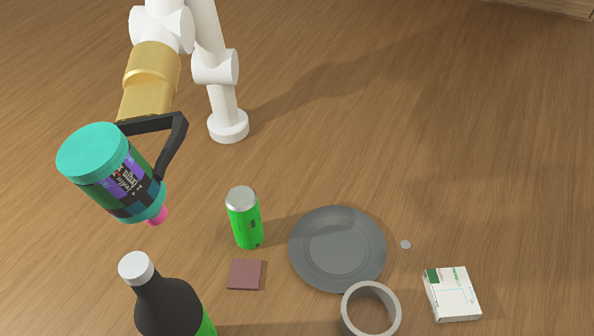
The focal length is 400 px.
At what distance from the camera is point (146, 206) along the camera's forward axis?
0.448 meters

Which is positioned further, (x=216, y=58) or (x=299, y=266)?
(x=216, y=58)

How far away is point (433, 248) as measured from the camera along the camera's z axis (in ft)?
2.408

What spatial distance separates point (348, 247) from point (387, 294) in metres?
0.124

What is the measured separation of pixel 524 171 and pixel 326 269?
476mm

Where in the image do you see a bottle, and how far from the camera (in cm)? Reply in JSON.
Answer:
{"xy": [113, 173], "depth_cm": 39.5}

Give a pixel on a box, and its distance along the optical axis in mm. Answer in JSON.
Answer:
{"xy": [451, 295], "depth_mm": 650}

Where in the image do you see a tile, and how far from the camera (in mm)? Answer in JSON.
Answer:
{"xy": [244, 274], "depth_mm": 701}

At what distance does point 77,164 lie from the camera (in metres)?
0.389

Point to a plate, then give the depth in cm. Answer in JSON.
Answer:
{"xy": [337, 248], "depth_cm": 73.4}

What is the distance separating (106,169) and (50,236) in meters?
0.497

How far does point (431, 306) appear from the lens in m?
0.663

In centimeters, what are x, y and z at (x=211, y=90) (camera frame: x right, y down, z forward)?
(-17.3, -15.7, 81.8)

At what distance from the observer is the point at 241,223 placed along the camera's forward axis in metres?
0.667

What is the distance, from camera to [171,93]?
1.759 feet

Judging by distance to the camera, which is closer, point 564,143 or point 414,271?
point 414,271

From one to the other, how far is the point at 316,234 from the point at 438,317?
0.814ft

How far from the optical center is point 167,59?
0.549 meters

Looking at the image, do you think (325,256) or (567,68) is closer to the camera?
(325,256)

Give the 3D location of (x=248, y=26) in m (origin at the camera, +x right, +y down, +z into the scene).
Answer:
(-0.148, -0.428, 1.221)

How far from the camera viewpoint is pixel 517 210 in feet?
2.562
